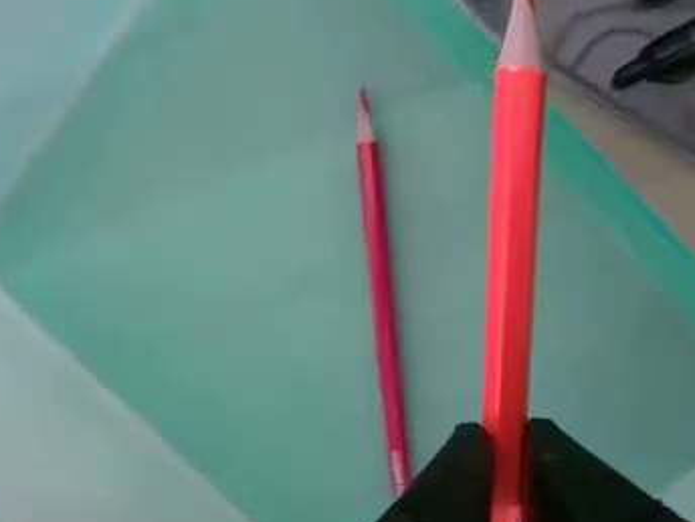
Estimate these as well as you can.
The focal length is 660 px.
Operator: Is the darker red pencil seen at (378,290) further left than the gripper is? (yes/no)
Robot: yes
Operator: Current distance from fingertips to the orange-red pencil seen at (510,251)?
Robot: ~3.5 cm
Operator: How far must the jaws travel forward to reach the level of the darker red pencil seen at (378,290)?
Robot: ~11.7 cm
